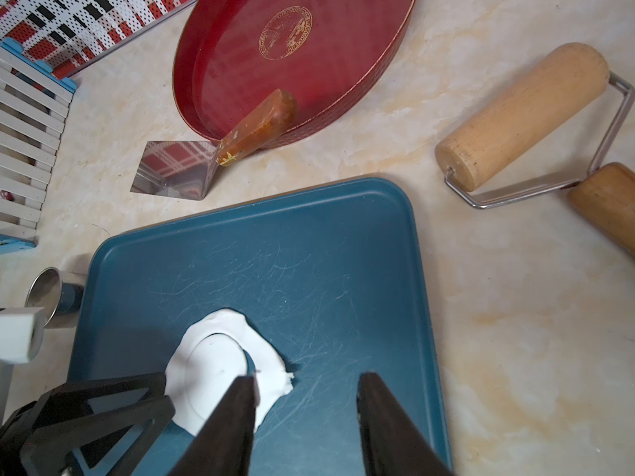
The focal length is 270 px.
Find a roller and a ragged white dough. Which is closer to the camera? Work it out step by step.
Roller: pixel (611, 197), depth ≈ 14.7 cm
Ragged white dough: pixel (206, 363), depth ≈ 23.8 cm
Compare the depths: 14.7 < 23.8
Closer to the camera: roller
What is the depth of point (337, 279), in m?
0.219
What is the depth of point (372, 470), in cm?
7.6
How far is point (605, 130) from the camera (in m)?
0.179
